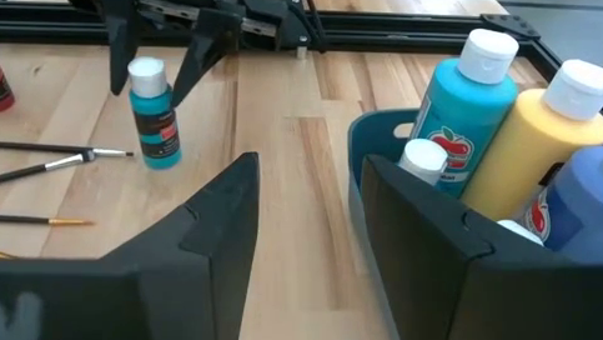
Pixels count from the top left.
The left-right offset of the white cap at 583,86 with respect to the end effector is 14.5 centimetres right.
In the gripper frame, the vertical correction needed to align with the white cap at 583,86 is 0.3 centimetres up.
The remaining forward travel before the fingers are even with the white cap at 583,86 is 10.4 centimetres.
